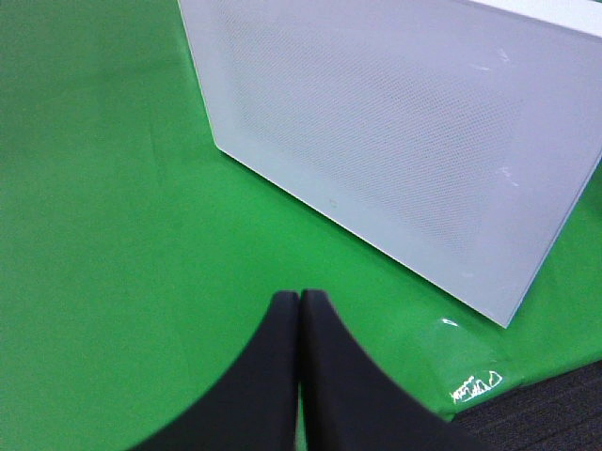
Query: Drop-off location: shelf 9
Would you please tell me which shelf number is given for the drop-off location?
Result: The drop-off location is shelf 9.
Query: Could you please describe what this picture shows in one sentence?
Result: A pale, finely textured panel stands on a bright green surface, with a dark pointed gripper at the bottom edge and a dark strip in the lower right corner.
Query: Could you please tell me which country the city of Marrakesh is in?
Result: Morocco
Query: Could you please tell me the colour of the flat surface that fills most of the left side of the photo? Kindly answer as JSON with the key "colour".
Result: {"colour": "green"}
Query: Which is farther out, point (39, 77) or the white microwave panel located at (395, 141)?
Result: point (39, 77)
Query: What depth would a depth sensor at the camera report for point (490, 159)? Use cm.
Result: 27.4 cm
